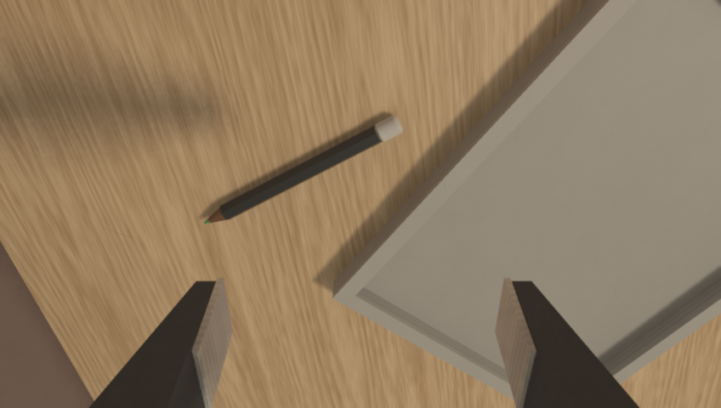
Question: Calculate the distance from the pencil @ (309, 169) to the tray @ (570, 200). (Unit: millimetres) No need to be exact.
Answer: 117 millimetres

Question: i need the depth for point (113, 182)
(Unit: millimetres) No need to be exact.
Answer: 243 millimetres

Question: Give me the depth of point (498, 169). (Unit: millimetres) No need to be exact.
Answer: 236 millimetres

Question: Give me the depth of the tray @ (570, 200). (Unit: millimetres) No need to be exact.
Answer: 244 millimetres

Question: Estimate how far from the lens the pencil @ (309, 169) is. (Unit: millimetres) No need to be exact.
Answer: 231 millimetres

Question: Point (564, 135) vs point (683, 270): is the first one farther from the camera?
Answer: no

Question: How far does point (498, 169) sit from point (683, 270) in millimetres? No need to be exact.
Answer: 110 millimetres

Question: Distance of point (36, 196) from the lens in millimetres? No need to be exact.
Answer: 247 millimetres

